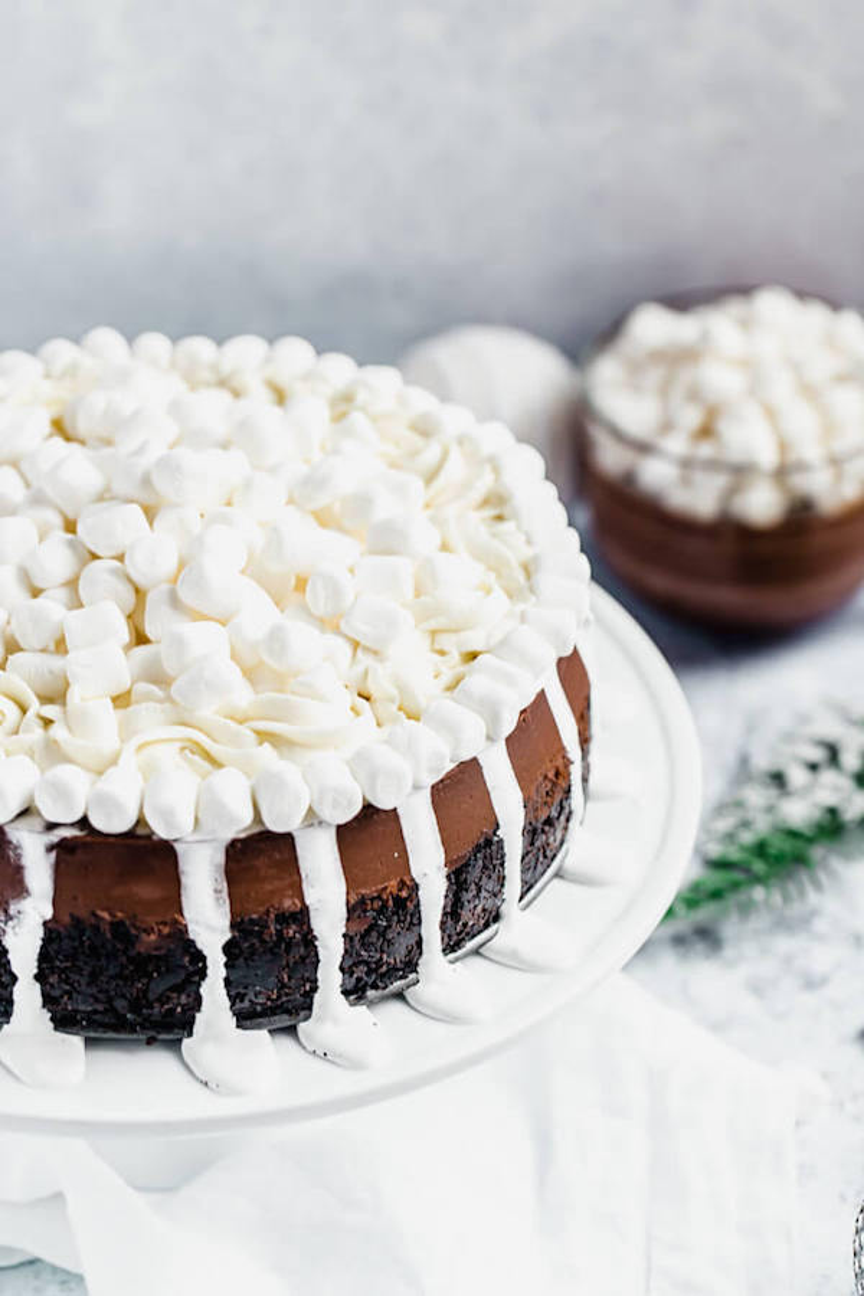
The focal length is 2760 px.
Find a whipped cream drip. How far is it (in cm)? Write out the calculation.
Pixel: (431, 897)
Endpoints: (414, 794), (448, 1018)
Size in pixels = √((448 − 414)² + (1018 − 794)²) = 227 px
Physical size ≈ 5.4 cm
Depth = focal length × physical size / size in pixels = 2760 × 5.4 / 227 = 65.7 cm
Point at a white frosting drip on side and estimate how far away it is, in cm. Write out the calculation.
Pixel: (215, 1014)
Endpoints: (195, 841), (238, 1092)
Size in pixels = √((238 − 195)² + (1092 − 841)²) = 255 px
Physical size ≈ 5.8 cm
Depth = focal length × physical size / size in pixels = 2760 × 5.8 / 255 = 62.8 cm
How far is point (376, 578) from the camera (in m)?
0.668
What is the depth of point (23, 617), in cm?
65.1
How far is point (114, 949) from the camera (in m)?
0.632
